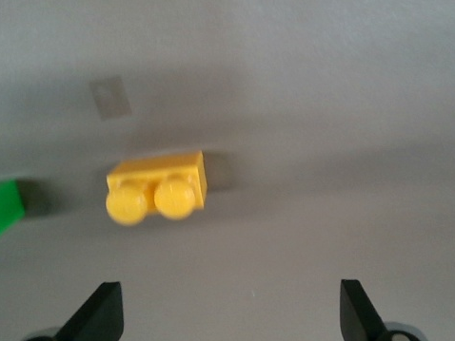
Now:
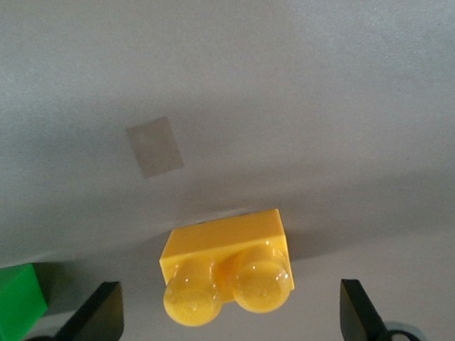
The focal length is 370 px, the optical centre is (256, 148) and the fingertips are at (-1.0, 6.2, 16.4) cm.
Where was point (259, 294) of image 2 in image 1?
[172, 204]
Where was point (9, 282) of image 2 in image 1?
out of view
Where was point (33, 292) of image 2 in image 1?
[15, 199]
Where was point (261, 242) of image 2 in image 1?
[181, 171]
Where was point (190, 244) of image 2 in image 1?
[130, 168]
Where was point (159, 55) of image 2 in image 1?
[117, 30]
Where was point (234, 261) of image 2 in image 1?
[160, 182]
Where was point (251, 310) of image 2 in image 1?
[166, 215]
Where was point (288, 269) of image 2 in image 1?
[198, 190]
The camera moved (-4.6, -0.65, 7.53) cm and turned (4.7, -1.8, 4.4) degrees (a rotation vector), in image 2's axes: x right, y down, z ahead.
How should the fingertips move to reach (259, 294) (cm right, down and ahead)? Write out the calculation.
Match in image 1: (172, 204)
Lens distortion: small
Without the rotation = (172, 204) rotated by (-4.7, 1.8, -4.4) degrees = (189, 241)
Shift in x = 189 - 259 = -70 px
Pixels from centre = 189 - 256 = -67 px
Depth = (focal length * move right - pixels from centre * move ahead) / shift = (370 * (-4.6) - (-67) * 7.53) / (-70) = (-1702 - (-504.51)) / (-70) = -1197.49 / (-70) = 17.1 cm
Right of the camera = (x - centre x) * depth / focal length = (259 - 256) * 17.1 / 370 = 0.1 cm
Down from the camera = (y - centre y) * depth / focal length = (294 - 148) * 17.1 / 370 = 6.7 cm
Offset = (right, down, depth) - fingertips = (0.1, 6.7, 17.1) - (-1.0, 6.2, 16.4) = (1.1, 0.5, 0.7) cm
Between the fingers? maybe
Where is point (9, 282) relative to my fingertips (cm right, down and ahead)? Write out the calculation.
Match in image 1: out of view, so can't triangulate
Estimated depth ~ 20.1 cm
Right of the camera ~ -13.6 cm
Down from the camera ~ 7.4 cm
Offset = (right, down, depth) - fingertips = (-13.6, 7.4, 20.1) - (-1.0, 6.2, 16.4) = (-12.6, 1.2, 3.7) cm
Between the fingers? no
